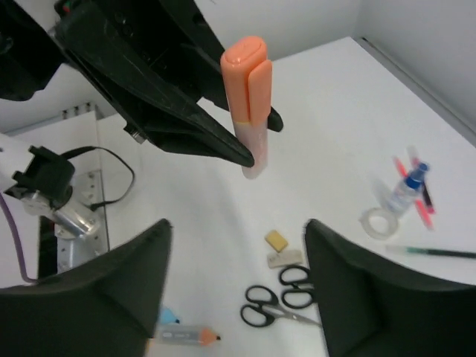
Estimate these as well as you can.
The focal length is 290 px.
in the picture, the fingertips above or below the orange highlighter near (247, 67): below
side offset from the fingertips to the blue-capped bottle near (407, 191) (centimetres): 24.3 to the right
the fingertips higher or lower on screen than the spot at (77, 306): higher
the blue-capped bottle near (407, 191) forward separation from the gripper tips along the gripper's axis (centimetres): 18.4
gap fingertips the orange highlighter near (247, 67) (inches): 3.0
